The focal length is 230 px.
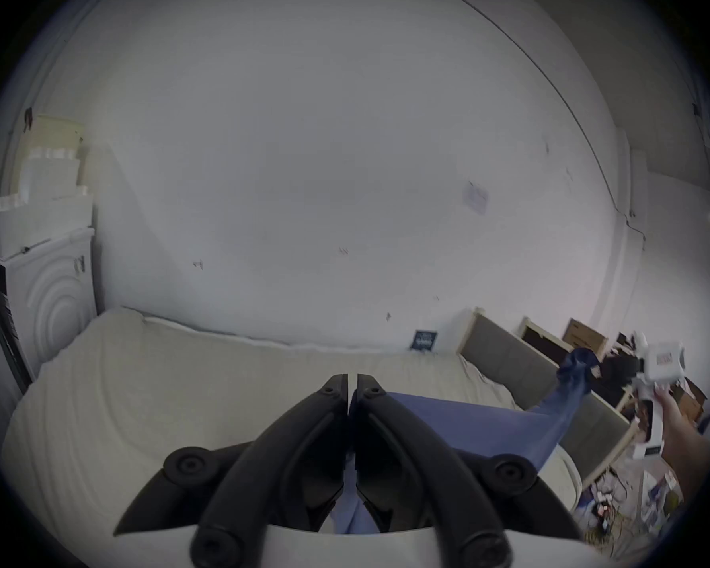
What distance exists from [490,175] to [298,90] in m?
1.174

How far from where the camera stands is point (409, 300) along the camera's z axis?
1218 mm

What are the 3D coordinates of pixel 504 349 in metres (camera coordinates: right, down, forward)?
(0.823, 0.363, 1.032)

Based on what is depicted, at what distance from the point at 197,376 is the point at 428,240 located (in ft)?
3.886

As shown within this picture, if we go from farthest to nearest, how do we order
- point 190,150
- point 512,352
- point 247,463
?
point 512,352
point 190,150
point 247,463

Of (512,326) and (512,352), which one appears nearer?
(512,352)

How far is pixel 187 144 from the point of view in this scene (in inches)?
26.27

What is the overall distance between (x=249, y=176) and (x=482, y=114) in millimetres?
1378

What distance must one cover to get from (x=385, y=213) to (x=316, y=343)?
0.729m

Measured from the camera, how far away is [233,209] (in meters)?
0.828

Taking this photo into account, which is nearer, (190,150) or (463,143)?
(190,150)

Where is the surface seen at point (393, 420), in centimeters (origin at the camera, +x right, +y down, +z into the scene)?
(1.4, 4.9, 7.1)

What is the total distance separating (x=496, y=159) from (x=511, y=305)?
3.730ft

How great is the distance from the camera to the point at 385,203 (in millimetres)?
1011

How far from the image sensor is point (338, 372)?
88.9cm

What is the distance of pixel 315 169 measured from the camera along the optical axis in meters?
0.874

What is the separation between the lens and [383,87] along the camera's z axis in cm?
80.9

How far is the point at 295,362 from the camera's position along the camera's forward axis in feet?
2.855

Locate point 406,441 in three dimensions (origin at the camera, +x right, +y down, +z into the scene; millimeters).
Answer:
(16, 50, 59)

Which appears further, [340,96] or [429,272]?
[429,272]

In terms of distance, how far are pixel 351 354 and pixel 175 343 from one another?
78.3 cm

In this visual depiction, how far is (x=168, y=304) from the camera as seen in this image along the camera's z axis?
84.1 centimetres

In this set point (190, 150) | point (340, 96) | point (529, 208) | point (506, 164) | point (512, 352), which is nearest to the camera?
point (190, 150)
